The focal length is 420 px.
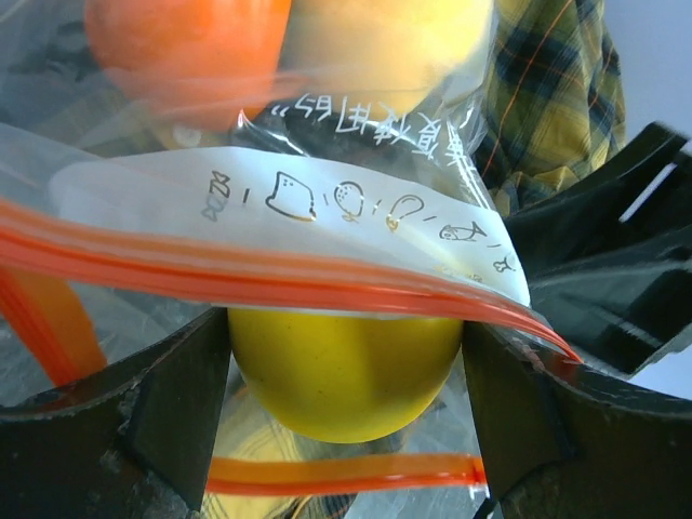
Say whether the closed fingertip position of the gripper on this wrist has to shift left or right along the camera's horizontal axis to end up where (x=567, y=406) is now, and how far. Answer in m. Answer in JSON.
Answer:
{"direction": "right", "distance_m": 0.041}

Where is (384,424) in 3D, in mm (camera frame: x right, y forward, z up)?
(10, 128, -50)

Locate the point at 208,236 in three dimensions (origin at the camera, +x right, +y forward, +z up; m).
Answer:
(-0.036, 0.104, 0.006)

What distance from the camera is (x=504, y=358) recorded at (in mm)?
106

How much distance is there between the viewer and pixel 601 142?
1.560ft

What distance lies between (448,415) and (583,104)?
309 mm

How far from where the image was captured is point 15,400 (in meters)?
0.139

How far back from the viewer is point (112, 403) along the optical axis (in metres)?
0.073

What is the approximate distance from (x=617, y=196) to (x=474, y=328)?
0.480ft

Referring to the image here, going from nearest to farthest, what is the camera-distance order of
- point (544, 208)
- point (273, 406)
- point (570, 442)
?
1. point (570, 442)
2. point (273, 406)
3. point (544, 208)

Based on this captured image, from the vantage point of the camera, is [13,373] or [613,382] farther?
[13,373]

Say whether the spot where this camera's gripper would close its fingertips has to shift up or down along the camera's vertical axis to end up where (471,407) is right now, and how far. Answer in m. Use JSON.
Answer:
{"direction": "down", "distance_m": 0.028}

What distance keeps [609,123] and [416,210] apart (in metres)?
0.480

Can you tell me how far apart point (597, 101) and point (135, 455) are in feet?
1.864

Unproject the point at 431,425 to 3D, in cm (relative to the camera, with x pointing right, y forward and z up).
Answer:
(6.1, 32.4, -12.8)

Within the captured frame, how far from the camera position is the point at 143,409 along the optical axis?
0.083 m

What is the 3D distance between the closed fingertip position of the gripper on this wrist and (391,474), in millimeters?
83

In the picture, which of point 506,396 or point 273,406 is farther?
point 273,406

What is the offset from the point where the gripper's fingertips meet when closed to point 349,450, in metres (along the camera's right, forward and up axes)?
(0.001, 0.090, -0.090)

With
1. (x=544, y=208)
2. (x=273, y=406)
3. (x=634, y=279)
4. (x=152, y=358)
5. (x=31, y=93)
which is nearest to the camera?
(x=152, y=358)

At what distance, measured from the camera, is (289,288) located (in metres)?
0.096

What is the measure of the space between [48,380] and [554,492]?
0.522 feet

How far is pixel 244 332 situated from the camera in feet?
0.415

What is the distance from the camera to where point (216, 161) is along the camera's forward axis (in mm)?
114

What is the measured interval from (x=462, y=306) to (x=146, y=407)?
0.245 feet

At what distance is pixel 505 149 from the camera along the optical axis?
418mm
